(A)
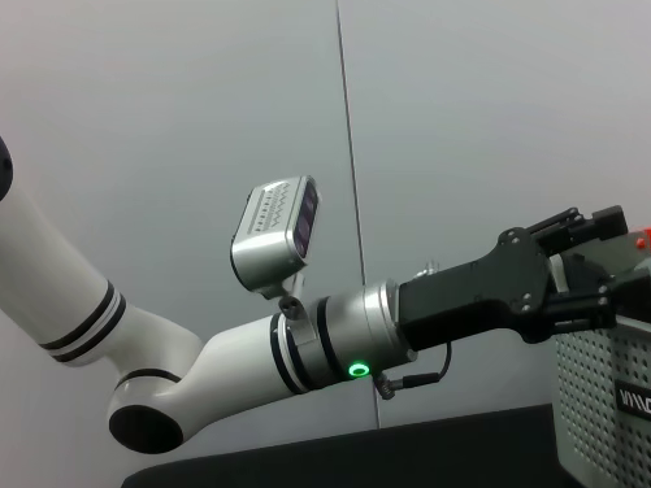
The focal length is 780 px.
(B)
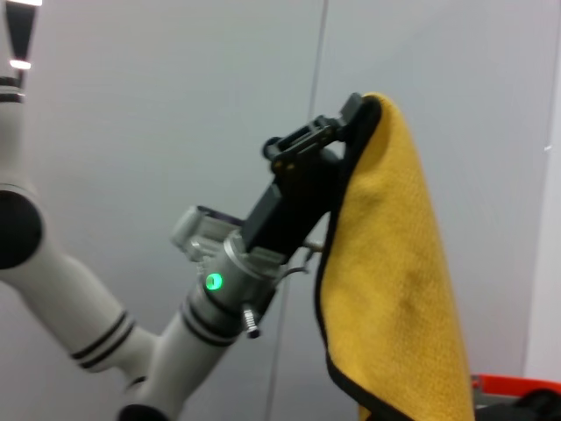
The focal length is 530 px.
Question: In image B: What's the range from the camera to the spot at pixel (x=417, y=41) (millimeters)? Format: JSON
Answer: {"estimate_mm": 852}

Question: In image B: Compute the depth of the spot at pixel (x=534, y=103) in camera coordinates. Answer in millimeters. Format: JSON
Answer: {"estimate_mm": 897}

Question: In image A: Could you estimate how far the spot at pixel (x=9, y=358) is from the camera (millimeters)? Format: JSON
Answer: {"estimate_mm": 804}

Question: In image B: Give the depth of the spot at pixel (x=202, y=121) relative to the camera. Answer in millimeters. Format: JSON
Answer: {"estimate_mm": 802}

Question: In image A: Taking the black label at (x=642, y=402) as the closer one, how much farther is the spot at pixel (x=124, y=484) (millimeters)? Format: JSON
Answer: {"estimate_mm": 245}

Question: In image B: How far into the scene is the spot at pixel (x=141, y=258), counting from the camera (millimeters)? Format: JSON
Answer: {"estimate_mm": 782}

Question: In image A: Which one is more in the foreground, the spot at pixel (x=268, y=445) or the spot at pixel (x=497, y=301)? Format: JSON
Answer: {"estimate": "spot at pixel (x=497, y=301)"}

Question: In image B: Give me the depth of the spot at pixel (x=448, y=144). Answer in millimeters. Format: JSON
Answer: {"estimate_mm": 868}

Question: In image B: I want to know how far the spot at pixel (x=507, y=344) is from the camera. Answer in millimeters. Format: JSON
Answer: {"estimate_mm": 887}

